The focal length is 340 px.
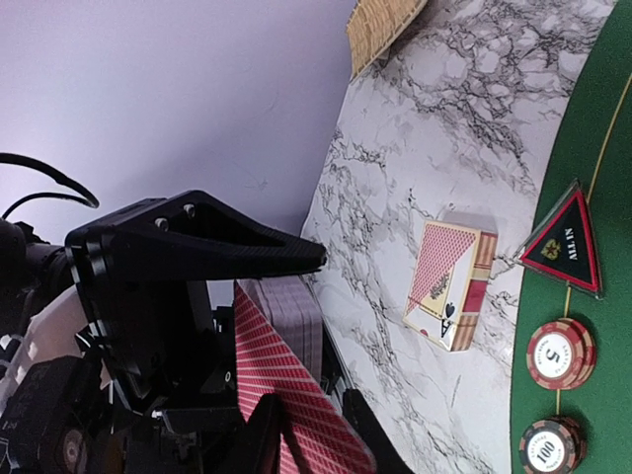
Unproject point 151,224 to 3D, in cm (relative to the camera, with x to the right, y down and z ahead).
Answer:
(-5.8, -0.4, 11.7)

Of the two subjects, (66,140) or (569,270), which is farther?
(66,140)

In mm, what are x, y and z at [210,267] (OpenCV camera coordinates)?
(-34, 11, 115)

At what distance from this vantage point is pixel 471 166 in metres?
0.25

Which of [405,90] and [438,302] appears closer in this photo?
[438,302]

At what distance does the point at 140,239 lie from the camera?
108mm

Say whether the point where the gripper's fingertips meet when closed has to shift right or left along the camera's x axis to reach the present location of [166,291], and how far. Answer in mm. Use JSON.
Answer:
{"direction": "left", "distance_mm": 66}

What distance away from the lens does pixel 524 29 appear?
194 mm

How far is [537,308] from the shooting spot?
177 millimetres

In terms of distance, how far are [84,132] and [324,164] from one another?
0.42m

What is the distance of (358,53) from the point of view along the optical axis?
417 mm

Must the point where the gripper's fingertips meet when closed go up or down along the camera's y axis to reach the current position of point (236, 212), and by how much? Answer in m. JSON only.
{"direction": "up", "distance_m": 0.062}

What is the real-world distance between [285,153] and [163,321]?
470mm

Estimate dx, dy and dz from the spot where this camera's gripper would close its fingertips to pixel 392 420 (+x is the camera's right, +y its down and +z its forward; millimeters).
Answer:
(82, 130, 200)

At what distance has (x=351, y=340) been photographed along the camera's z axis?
39.8 cm

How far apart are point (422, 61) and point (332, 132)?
0.876 ft

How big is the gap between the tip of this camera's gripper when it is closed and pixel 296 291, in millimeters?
37

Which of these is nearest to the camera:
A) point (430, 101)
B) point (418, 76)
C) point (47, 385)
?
point (47, 385)

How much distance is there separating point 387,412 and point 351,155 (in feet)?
1.09

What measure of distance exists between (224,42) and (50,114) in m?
0.31

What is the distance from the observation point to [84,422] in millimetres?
83

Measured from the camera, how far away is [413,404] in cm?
27.2

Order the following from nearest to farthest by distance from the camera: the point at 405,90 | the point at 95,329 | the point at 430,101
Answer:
the point at 95,329
the point at 430,101
the point at 405,90

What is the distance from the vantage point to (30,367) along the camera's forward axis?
8.6cm

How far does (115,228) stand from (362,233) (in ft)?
1.08

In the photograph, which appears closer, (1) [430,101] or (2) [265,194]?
(1) [430,101]

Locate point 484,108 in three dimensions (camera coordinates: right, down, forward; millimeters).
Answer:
(144, -103, 239)
